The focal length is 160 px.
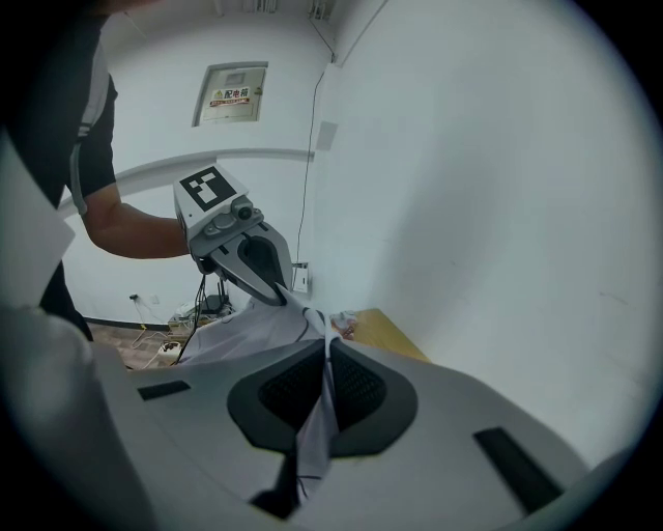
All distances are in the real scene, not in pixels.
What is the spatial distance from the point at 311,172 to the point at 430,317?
1.10 metres

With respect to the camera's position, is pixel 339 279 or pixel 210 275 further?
pixel 210 275

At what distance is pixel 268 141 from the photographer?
81.2 centimetres

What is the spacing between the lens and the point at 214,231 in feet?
0.51

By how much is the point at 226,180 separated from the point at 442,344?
1.677ft

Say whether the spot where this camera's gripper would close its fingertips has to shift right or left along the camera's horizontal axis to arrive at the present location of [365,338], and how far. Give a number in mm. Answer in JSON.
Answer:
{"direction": "right", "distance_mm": 95}

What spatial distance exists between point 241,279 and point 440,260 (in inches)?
14.85

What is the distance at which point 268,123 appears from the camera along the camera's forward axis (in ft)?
2.52

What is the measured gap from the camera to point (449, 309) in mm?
292

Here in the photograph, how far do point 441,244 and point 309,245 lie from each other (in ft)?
3.17

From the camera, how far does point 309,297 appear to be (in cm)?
124.1

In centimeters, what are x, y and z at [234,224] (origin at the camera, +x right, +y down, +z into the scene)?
(-12.1, -4.8, 17.3)

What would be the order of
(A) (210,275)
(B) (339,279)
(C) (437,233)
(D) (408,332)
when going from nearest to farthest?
1. (C) (437,233)
2. (D) (408,332)
3. (B) (339,279)
4. (A) (210,275)

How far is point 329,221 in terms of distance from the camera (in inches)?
35.30

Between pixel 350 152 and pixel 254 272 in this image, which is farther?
pixel 350 152

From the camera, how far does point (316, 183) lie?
103.5 centimetres

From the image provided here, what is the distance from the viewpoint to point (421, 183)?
1.116 feet

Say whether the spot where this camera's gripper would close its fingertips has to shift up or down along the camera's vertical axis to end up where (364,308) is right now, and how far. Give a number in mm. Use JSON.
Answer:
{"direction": "down", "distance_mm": 131}

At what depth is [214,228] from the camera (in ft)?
0.51

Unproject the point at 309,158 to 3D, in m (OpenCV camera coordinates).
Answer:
(-0.163, -0.735, 0.967)

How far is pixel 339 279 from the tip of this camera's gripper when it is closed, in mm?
720

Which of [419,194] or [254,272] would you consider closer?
[254,272]

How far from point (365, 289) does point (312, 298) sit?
72.2cm

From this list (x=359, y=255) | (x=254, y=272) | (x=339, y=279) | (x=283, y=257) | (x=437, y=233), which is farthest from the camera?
(x=339, y=279)

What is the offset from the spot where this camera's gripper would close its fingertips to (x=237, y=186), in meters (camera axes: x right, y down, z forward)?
(-0.117, -0.154, 0.067)

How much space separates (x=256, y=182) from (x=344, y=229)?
0.71 m

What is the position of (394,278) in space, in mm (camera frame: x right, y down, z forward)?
(189, 46, 461)
